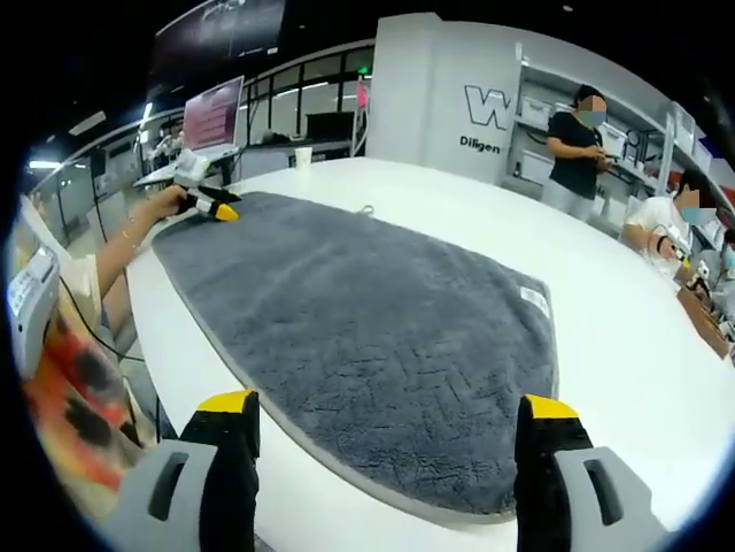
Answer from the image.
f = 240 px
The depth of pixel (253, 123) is 4.028 m.
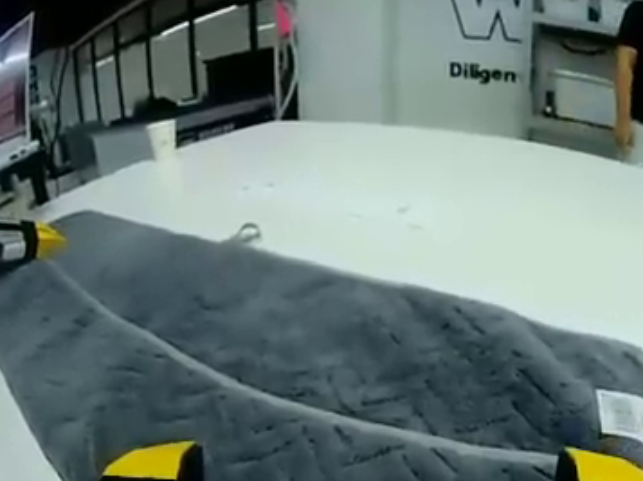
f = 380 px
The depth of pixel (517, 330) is 0.210 m.
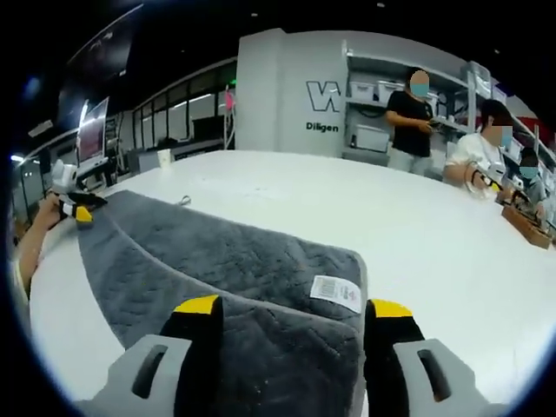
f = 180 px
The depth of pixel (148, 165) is 2.098 m.
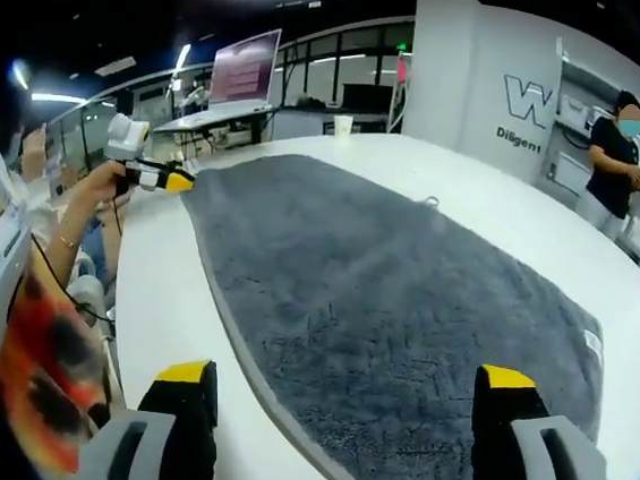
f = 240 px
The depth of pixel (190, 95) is 2.903 m.
